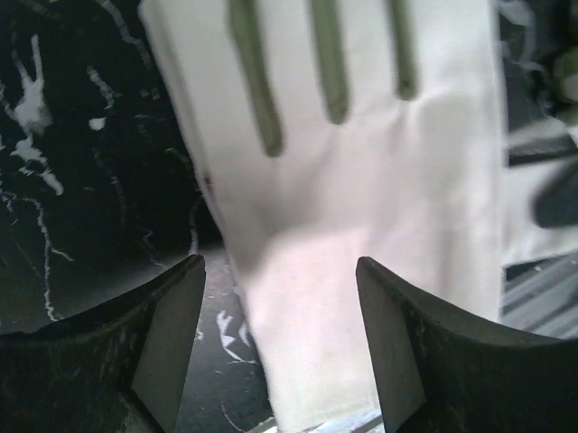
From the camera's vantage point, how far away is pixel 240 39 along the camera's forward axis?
0.15 meters

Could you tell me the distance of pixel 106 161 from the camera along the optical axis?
0.16 m

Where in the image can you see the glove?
(379, 172)

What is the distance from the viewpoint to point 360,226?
0.19 metres

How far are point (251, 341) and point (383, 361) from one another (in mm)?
107

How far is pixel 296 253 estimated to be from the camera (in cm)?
18.9

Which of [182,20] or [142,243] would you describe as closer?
[182,20]

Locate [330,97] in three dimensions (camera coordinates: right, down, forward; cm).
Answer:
(2.3, -5.8, 16.8)

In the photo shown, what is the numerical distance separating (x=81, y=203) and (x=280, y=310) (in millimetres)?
112

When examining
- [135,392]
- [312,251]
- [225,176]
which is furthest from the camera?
[312,251]

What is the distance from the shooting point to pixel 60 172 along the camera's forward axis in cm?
15.6

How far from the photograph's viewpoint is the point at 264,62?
156mm

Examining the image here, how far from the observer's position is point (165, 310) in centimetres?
10.2

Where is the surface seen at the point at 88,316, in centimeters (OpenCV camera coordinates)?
(-4.6, 2.3, 8.3)

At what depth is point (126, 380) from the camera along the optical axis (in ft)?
0.26

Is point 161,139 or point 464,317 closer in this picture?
point 464,317

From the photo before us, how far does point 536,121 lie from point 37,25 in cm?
27.6
